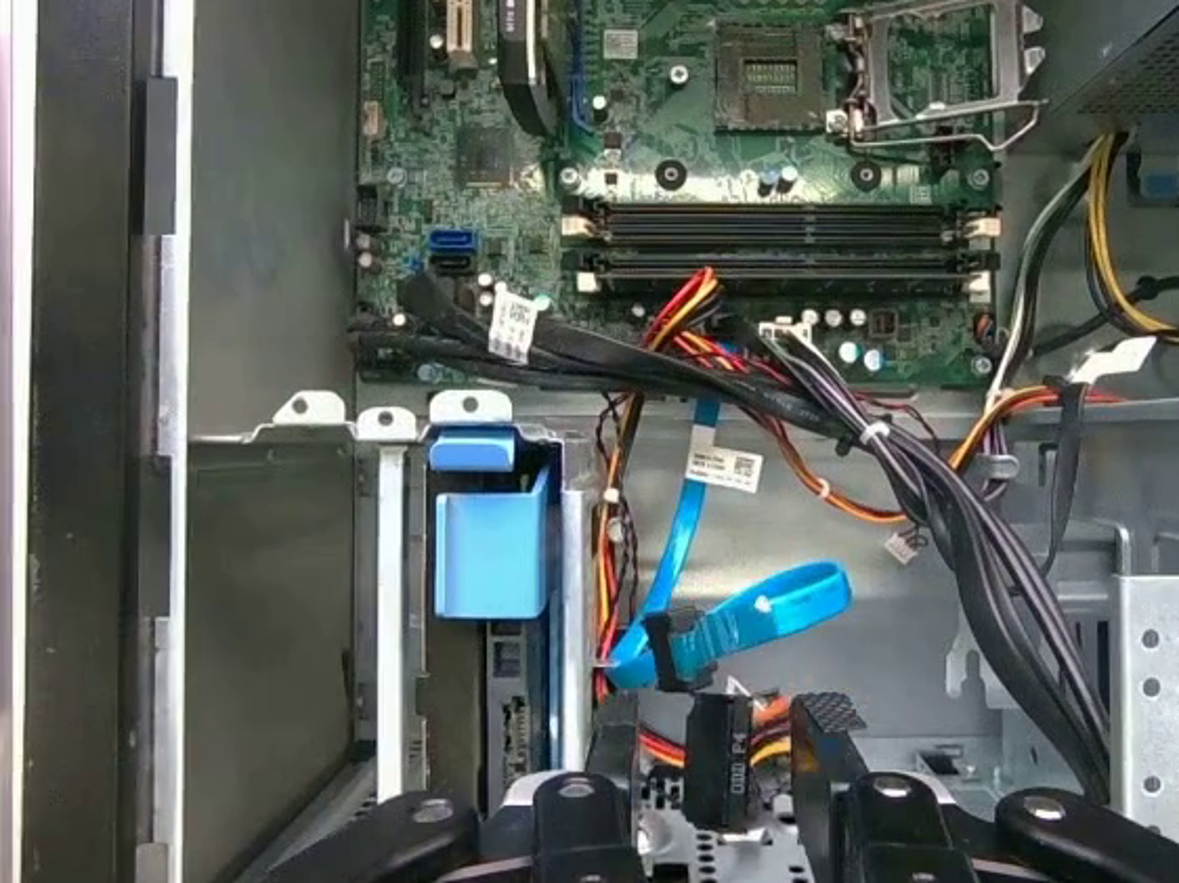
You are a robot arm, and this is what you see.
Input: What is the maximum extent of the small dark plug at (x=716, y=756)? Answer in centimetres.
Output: Approx. 2.4 centimetres.
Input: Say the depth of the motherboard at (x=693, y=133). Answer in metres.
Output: Approx. 0.320 metres.
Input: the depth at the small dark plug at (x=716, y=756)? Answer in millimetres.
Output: Approx. 155 millimetres.
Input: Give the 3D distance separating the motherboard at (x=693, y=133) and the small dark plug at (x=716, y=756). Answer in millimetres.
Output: Approx. 237 millimetres.
